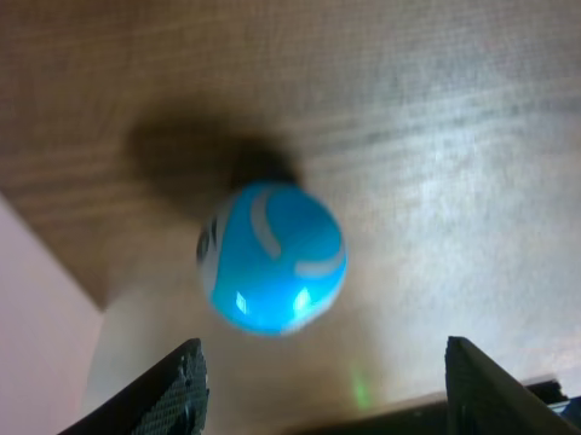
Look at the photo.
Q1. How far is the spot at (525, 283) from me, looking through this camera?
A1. 25.0 cm

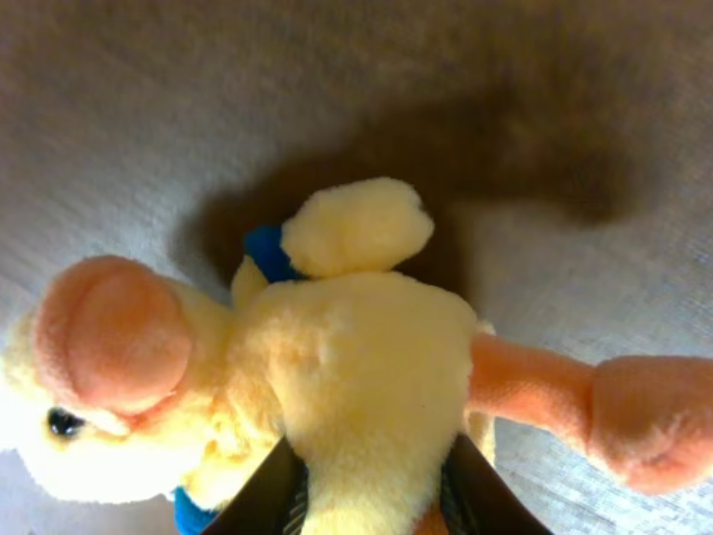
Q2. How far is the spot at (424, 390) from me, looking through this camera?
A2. 8.1 cm

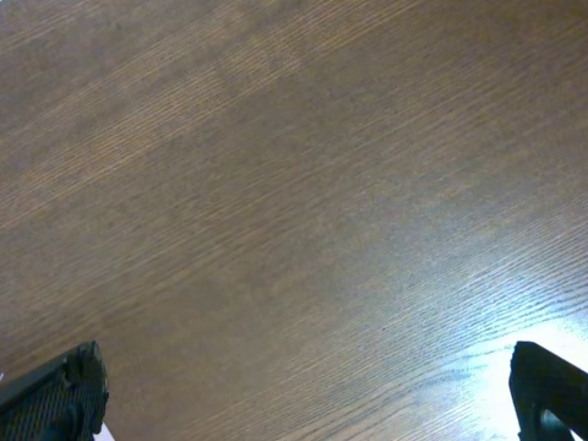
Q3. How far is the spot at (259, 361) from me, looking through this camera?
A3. 30.8 cm

